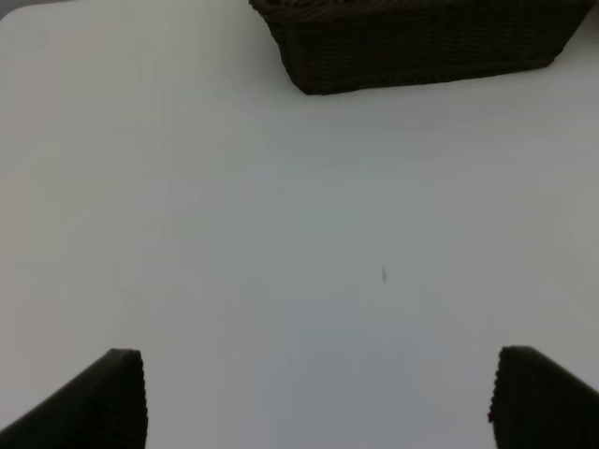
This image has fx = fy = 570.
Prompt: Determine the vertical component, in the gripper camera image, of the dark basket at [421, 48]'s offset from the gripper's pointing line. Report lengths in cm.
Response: up 2.9 cm

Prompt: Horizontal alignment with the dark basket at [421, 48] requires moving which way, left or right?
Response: right

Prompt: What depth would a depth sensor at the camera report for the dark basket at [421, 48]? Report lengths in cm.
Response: about 46.0 cm

